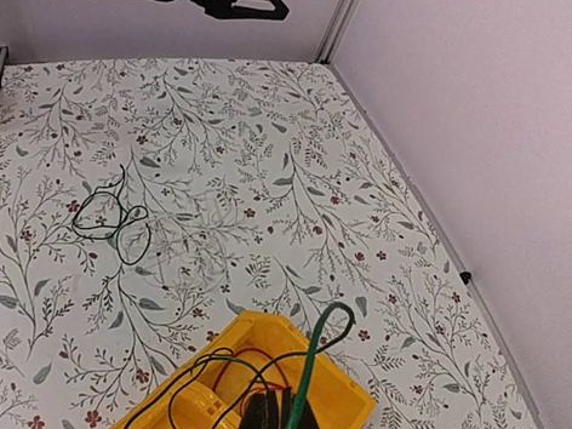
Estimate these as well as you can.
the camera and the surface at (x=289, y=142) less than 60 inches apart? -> yes
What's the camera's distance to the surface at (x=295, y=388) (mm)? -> about 452 millimeters
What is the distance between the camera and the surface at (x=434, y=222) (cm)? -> about 72.9 centimeters
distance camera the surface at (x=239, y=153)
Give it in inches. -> about 26.0 inches
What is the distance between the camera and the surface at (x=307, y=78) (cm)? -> about 86.4 centimeters
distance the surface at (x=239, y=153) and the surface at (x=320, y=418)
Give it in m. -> about 0.419 meters
